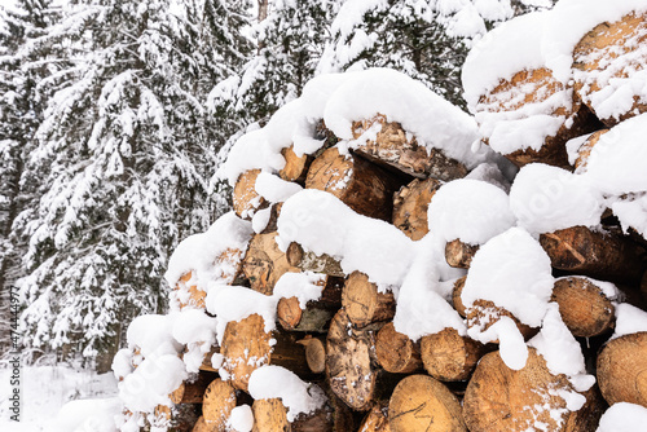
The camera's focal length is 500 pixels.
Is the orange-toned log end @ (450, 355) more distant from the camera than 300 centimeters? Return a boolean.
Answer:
false
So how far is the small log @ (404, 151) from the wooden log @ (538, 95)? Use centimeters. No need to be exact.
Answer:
Somewhere around 54 centimeters.
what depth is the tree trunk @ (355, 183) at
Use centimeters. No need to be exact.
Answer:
It's roughly 218 centimeters from the lens.
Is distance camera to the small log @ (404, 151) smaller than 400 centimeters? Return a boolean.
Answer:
true
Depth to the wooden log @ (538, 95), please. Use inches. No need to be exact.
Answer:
Approximately 70 inches.
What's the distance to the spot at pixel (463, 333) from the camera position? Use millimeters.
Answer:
Estimated at 1662 millimeters.
